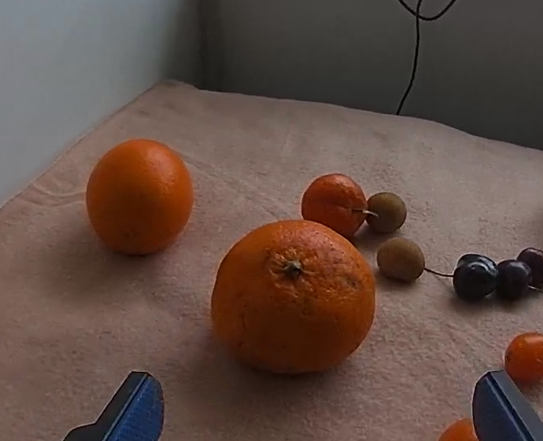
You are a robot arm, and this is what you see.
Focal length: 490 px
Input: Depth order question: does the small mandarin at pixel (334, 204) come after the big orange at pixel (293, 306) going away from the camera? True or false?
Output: true
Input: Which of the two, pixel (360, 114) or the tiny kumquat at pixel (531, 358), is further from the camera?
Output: pixel (360, 114)
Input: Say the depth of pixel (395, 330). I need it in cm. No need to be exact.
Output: 23cm
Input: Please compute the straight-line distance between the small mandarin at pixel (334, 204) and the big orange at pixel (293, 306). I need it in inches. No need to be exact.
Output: 4in
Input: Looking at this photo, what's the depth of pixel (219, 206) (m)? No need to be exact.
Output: 0.32m
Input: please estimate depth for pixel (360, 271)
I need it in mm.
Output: 206mm
